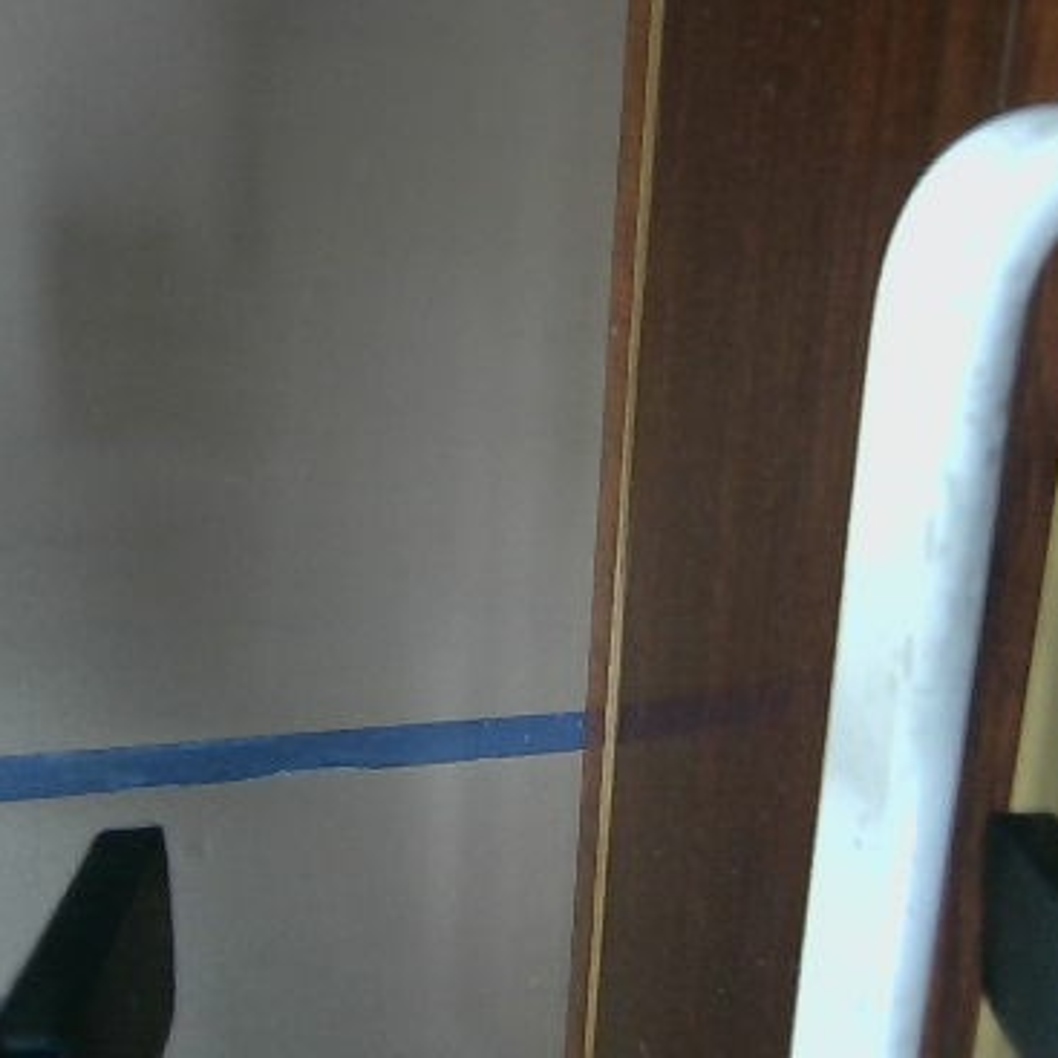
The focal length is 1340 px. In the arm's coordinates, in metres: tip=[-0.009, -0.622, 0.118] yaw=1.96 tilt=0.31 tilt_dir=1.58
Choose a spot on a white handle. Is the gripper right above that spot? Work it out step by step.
White handle: at (990, 209)
Going straight down, the gripper lands at: (355, 526)
Error right in the picture ≈ 0.027 m
Error up in the picture ≈ 0.079 m
Picture right, in the arm's axes = (cos(yaw), sin(yaw)) = (cos(1.96), sin(1.96)) = (-0.379, 0.925)
Picture up, in the arm's axes = (-sin(yaw), cos(yaw)) = (-0.925, -0.379)
Move = error right · picture right + error up · picture up = 0.027 · (-0.379, 0.925) + 0.079 · (-0.925, -0.379) = (-0.083, -0.005) m
Target = tip + move = (-0.009, -0.622) + (-0.083, -0.005) = (-0.092, -0.627) m
Length of the move = √((-0.083)² + (-0.005)²) = 0.083 m
Lined up (within 0.02 m)? 0.083 ≥ 0.02, so no
